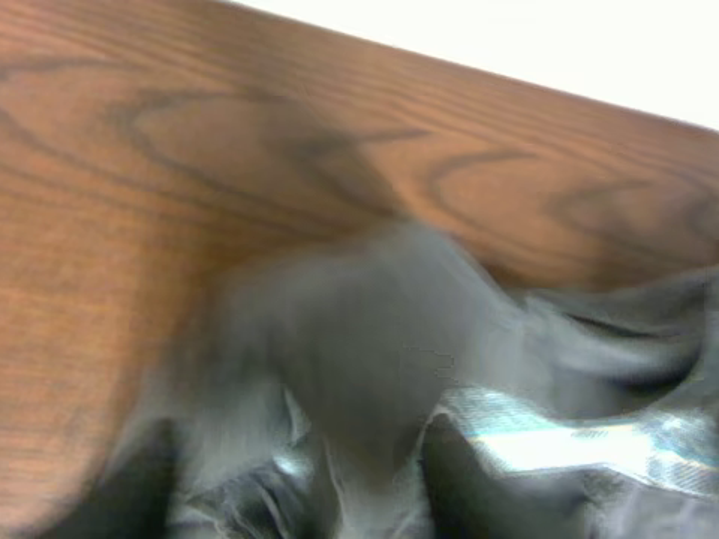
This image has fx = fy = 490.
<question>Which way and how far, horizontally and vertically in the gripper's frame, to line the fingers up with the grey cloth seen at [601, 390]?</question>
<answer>19.1 cm right, then 13.2 cm down.</answer>
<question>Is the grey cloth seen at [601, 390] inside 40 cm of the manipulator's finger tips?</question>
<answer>Yes.</answer>
